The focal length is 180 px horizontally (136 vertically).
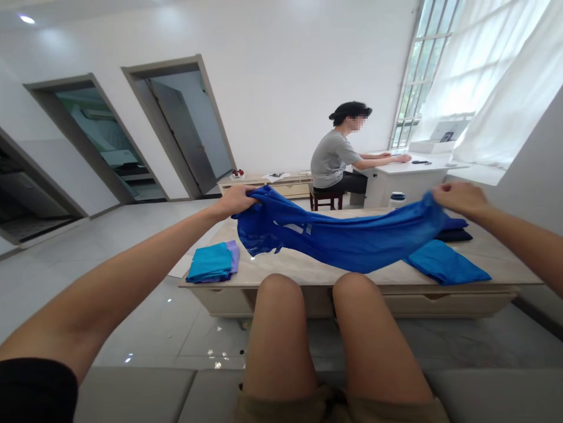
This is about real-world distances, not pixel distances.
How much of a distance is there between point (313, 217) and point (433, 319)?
881 millimetres

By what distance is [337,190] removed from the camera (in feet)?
5.279

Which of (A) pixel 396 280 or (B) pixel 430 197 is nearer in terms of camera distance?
(B) pixel 430 197

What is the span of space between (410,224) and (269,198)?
15.53 inches

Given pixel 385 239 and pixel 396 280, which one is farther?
pixel 396 280

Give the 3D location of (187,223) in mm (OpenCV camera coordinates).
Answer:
(-153, 26, 297)

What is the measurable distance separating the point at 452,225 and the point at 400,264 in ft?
0.857

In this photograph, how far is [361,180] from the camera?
1.617m

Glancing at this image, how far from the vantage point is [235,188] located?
41.9 centimetres

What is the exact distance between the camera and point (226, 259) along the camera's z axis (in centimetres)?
79.7

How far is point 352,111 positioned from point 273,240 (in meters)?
1.385

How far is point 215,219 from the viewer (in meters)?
0.349

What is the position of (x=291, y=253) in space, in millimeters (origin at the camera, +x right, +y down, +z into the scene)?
(50, 272, 892)

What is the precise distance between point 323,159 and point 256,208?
4.175ft

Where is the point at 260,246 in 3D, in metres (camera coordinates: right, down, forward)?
(-0.071, 0.157, 0.620)

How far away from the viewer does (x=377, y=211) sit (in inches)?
55.85

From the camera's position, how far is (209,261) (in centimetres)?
76.3

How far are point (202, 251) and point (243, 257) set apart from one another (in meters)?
0.194

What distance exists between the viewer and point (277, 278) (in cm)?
48.6

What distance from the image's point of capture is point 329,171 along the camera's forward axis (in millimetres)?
1555
